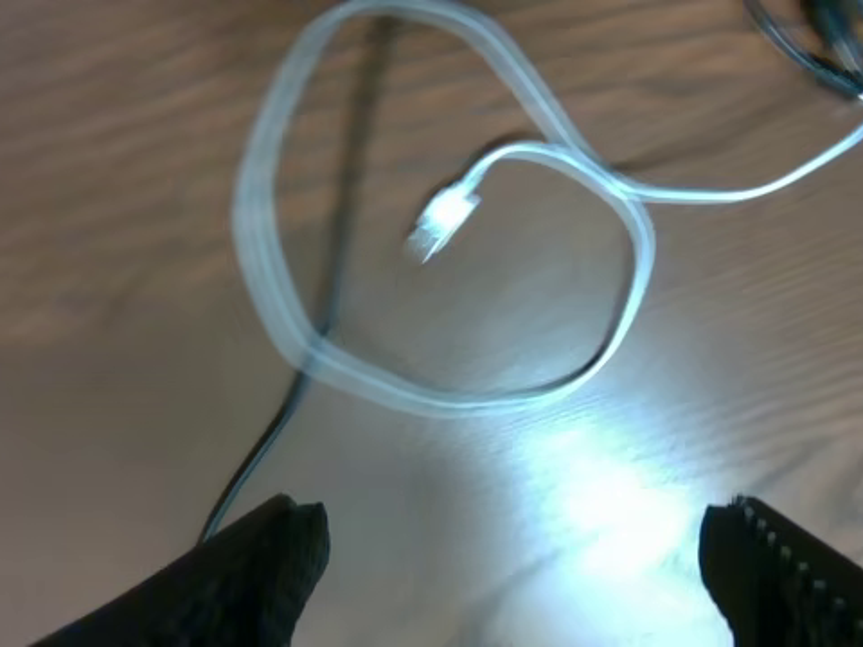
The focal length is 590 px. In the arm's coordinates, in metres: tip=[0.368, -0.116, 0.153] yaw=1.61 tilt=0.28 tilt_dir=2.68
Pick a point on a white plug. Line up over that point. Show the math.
White plug: pixel (450, 207)
Where the gripper would land: (464, 321)
Offset right in the image: about -0.005 m
Offset up in the image: about 0.048 m
Image right, in the arm's axes = (cos(yaw), sin(yaw)) = (cos(1.61), sin(1.61)) = (-0.039, 0.999)
Image up, in the arm's axes = (-sin(yaw), cos(yaw)) = (-0.999, -0.039)
Move = offset right * image right + offset up * image up = -0.005 * (-0.039, 0.999) + 0.048 * (-0.999, -0.039) = (-0.048, -0.007) m
Target = tip + move = (0.368, -0.116) + (-0.048, -0.007) = (0.320, -0.123) m
Length of the move = sqrt((-0.048)^2 + (-0.007)^2) = 0.049 m
Already lined up (within 0.02 m)? 0.049 >= 0.02, so no
